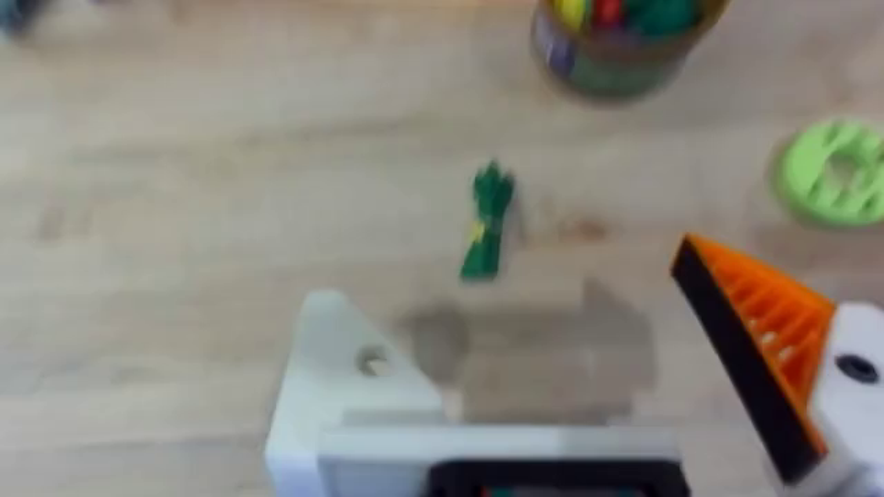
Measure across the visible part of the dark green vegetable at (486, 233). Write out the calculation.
Physical span ≈ 10.7 cm
Edges: (479, 280), (497, 162)
Span in the image = √((497 - 479)² + (280 - 162)²) = 119 px
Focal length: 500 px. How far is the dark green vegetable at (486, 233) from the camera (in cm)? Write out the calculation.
Distance from the camera = focal length × physical span / span in the image = 500 × 10.7 / 119 = 45.0 cm
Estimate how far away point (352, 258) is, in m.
0.445
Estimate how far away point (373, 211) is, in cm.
45.6
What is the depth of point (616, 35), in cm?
39.3
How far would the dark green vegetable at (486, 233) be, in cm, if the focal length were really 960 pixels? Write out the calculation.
Distance from the camera = focal length × physical span / span in the image = 960 × 10.7 / 119 = 86.3 cm
